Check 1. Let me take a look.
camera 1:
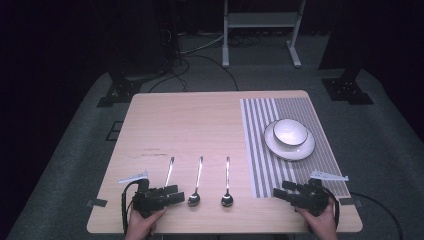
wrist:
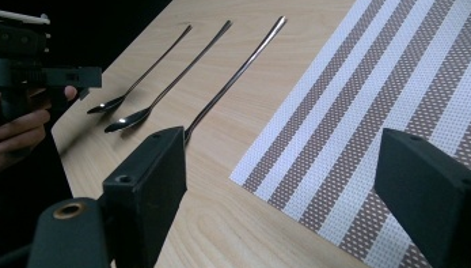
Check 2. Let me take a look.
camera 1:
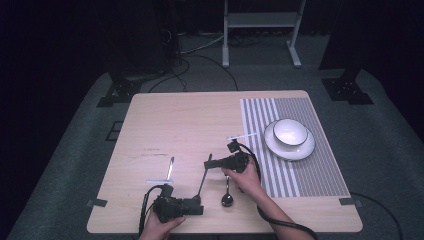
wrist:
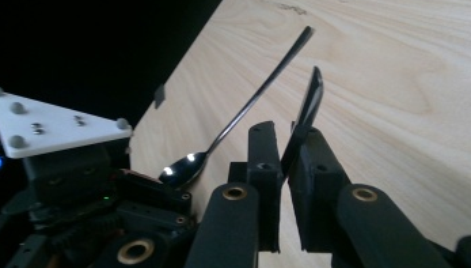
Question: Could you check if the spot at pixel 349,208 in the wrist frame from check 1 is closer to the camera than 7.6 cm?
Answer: No.

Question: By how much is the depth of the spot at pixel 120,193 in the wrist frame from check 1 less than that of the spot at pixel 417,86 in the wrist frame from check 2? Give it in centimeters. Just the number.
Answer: 7.0

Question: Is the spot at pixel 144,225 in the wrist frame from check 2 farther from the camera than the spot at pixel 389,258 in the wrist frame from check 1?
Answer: Yes.

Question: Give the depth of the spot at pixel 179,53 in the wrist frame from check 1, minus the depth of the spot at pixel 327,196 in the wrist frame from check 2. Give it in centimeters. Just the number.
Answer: 30.9

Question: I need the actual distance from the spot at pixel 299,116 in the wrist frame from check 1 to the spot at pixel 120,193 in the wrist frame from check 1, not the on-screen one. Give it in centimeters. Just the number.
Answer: 13.1

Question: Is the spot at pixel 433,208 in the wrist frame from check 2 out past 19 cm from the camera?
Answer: No.

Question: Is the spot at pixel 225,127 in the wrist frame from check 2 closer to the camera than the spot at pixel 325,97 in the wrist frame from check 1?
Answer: No.

